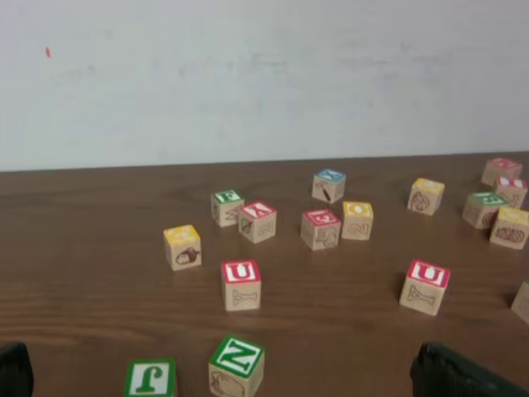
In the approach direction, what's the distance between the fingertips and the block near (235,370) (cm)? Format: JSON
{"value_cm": 11.8}
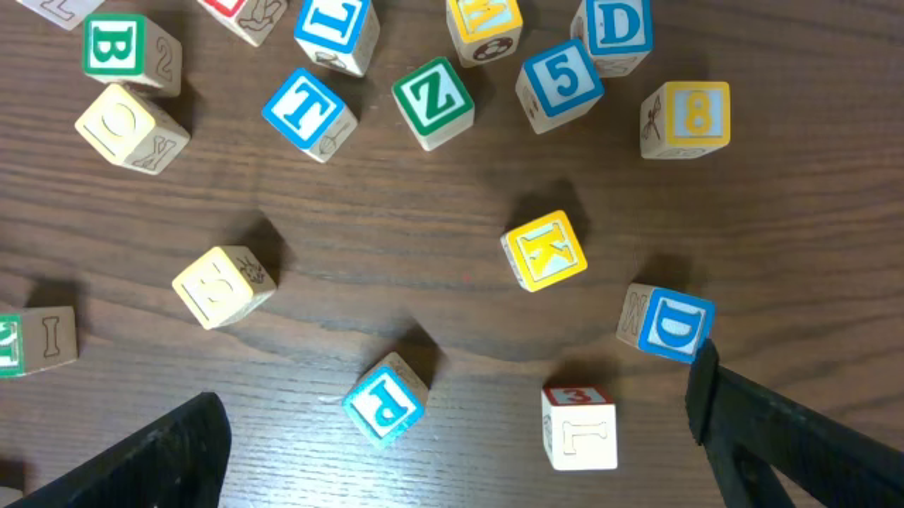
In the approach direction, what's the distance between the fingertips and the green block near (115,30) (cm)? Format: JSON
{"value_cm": 17.1}
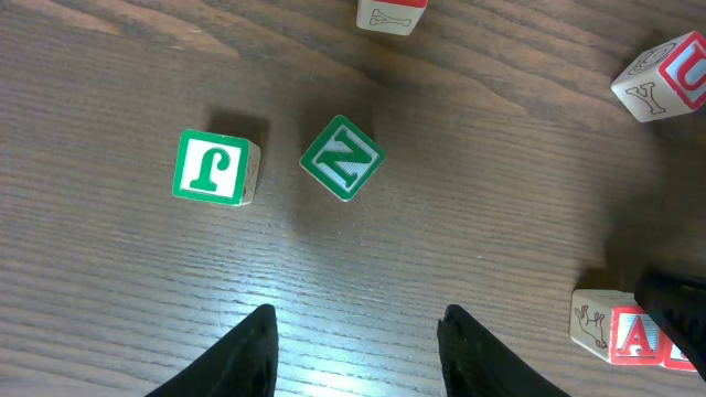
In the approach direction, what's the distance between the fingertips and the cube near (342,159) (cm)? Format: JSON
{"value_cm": 8.2}
